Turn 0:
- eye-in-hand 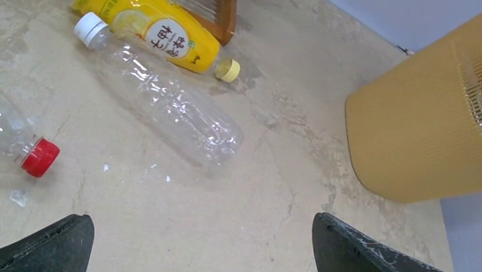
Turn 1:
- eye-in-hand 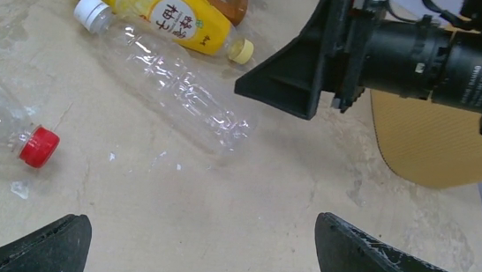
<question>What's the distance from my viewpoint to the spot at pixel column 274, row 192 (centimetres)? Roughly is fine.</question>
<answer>46 cm</answer>
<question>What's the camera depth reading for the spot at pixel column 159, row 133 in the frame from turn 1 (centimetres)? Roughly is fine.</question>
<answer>40 cm</answer>
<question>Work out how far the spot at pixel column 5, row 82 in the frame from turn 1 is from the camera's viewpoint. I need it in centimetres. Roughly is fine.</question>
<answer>33 cm</answer>
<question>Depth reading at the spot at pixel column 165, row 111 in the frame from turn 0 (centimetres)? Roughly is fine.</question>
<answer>40 cm</answer>
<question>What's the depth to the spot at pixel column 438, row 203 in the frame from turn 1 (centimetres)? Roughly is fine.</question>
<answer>65 cm</answer>
